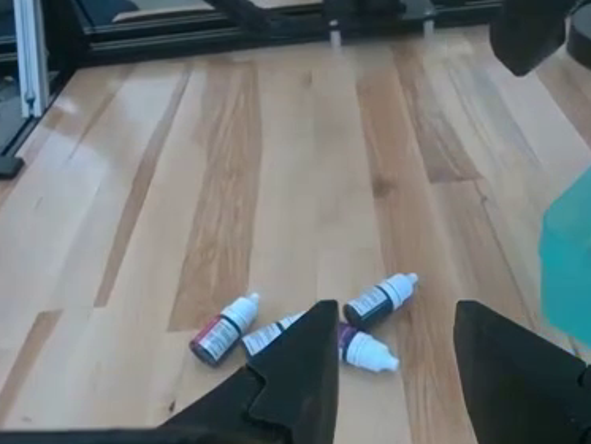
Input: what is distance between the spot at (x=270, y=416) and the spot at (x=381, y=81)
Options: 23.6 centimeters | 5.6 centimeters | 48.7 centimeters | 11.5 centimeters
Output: 48.7 centimeters
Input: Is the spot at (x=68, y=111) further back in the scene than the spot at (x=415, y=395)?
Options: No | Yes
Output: Yes
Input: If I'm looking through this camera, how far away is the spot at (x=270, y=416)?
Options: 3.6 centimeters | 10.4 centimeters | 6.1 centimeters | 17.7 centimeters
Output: 6.1 centimeters
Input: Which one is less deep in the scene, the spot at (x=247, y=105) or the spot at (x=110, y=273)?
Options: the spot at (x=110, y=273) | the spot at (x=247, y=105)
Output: the spot at (x=110, y=273)
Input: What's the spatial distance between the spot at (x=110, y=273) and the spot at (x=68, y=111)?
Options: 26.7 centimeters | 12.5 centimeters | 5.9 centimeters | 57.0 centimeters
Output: 26.7 centimeters
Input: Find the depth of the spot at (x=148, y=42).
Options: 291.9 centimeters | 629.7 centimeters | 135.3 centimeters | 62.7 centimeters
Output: 62.7 centimeters
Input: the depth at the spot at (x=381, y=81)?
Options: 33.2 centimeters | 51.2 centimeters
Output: 51.2 centimeters
